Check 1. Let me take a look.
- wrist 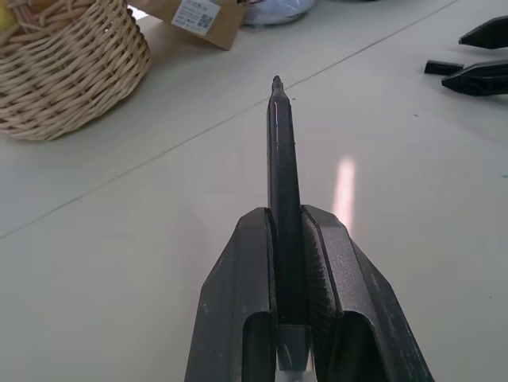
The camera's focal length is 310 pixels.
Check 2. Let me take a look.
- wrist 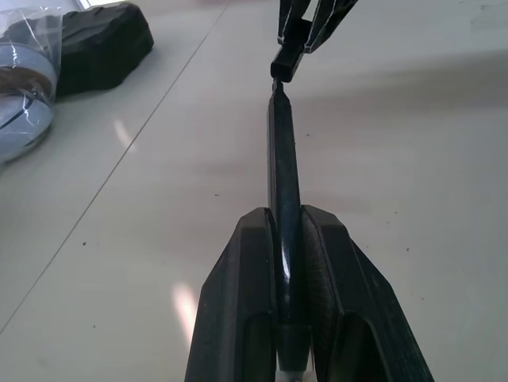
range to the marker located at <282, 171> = 0.103 m.
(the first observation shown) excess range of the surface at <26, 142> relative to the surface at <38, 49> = 0.068 m.
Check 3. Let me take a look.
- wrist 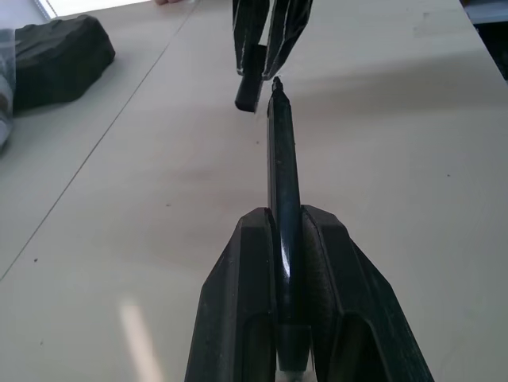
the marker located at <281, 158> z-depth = 0.102 m.
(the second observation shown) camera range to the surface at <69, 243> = 0.247 m.
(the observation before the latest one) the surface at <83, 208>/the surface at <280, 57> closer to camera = The surface at <280, 57>.
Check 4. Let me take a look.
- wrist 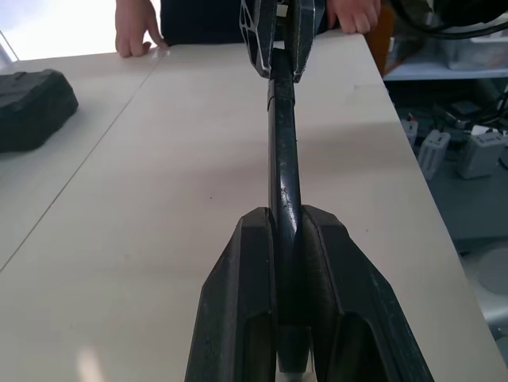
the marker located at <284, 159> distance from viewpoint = 0.099 m.
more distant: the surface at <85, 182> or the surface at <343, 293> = The surface at <85, 182>.
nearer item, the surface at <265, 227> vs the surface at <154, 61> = The surface at <265, 227>.
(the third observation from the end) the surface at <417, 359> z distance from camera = 0.054 m.
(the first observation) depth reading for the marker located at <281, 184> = 0.095 m.
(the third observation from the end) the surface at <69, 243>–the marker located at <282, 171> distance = 0.218 m.
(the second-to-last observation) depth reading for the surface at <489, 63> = 0.288 m.
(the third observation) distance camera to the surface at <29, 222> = 0.274 m.
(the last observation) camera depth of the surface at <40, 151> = 0.423 m.
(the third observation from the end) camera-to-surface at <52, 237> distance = 0.254 m.
